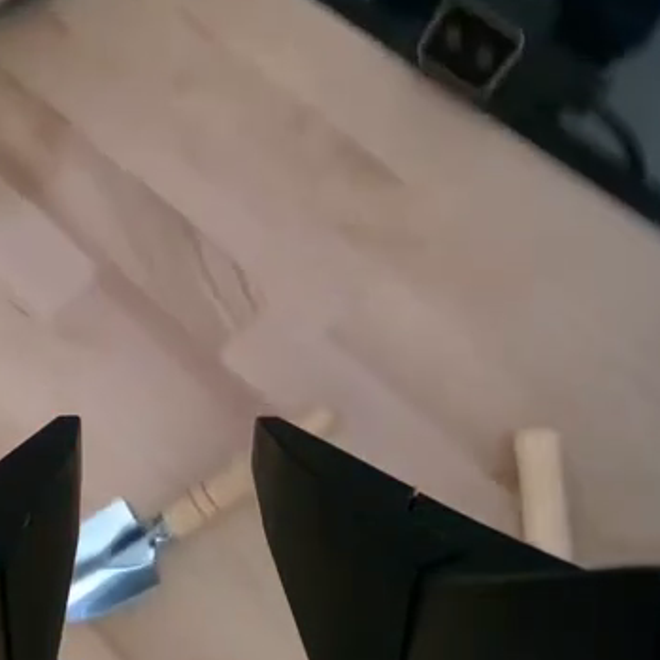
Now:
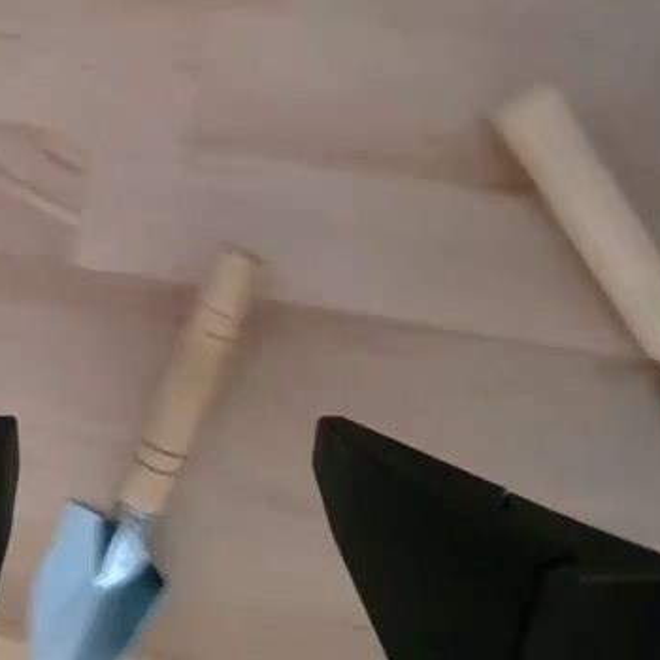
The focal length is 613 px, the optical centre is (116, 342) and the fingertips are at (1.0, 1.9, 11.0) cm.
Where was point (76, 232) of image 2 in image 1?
[229, 338]
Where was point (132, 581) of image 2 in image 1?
[136, 572]
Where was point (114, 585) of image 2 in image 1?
[119, 568]
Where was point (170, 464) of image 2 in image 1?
[208, 509]
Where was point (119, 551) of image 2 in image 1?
[138, 547]
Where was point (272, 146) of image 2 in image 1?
[378, 367]
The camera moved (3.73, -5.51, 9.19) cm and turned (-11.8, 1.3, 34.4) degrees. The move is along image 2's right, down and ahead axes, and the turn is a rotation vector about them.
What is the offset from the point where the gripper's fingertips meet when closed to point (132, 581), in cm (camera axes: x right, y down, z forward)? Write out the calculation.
In image 1: (136, 572)
Lens distortion: small
With the camera's turn undone = (136, 572) rotated by (11.8, -1.3, -34.4) degrees = (207, 399)
Shift in y = 399 - 581 = -182 px
Pixels from centre = 399 - 342 = 57 px
Depth = (focal length × move down - pixels from centre × move ahead) / shift = (613 × (-5.51) - 57 × 9.19) / (-182) = (-3377.63 - 523.83) / (-182) = -3901.46 / (-182) = 21.4 cm
Right of the camera = (x - centre x) × depth / focal length = (132 - 116) × 21.4 / 613 = 0.6 cm
Down from the camera = (y - centre y) × depth / focal length = (581 - 342) × 21.4 / 613 = 8.3 cm
From the fingertips = (right, down, depth) - fingertips = (0.6, 8.3, 21.4) - (1.0, 1.9, 11.0) = (-0.4, 6.4, 10.4) cm
Is that point where the fingertips would close? no
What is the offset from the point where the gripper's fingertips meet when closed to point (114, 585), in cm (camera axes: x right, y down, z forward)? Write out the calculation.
In image 1: (119, 568)
Lens distortion: small
With the camera's turn undone = (119, 568) rotated by (11.8, -1.3, -34.4) degrees = (191, 405)
Shift in y = 405 - 585 = -180 px
Pixels from centre = 405 - 342 = 63 px
Depth = (focal length × move down - pixels from centre × move ahead) / shift = (613 × (-5.51) - 63 × 9.19) / (-180) = (-3377.63 - 578.97) / (-180) = -3956.6 / (-180) = 22.0 cm
Right of the camera = (x - centre x) × depth / focal length = (114 - 116) × 22.0 / 613 = -0.1 cm
Down from the camera = (y - centre y) × depth / focal length = (585 - 342) × 22.0 / 613 = 8.7 cm
From the fingertips = (right, down, depth) - fingertips = (-0.1, 8.7, 22.0) - (1.0, 1.9, 11.0) = (-1.1, 6.8, 11.0) cm
Is that point where the fingertips would close? no
